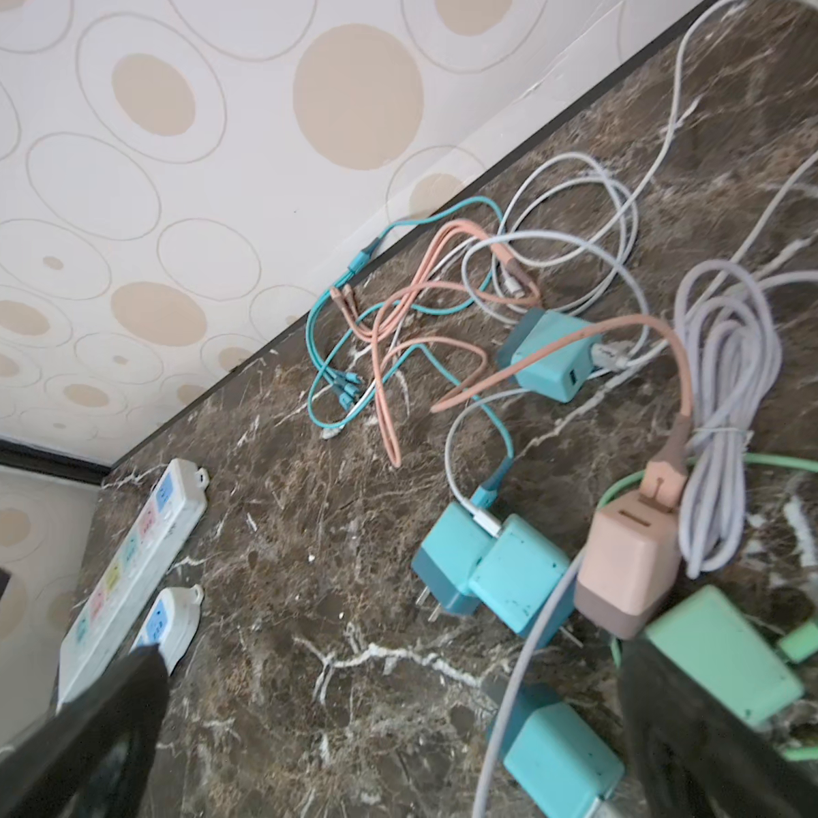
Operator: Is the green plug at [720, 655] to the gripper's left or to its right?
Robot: Right.
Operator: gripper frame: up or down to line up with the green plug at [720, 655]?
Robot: Down.
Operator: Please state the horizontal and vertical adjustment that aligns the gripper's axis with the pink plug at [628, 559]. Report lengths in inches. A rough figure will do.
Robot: 4in to the right and 2in down.
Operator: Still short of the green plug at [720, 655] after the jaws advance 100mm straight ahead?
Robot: No.
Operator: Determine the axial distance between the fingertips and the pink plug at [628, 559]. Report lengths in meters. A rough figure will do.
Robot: 0.07m.
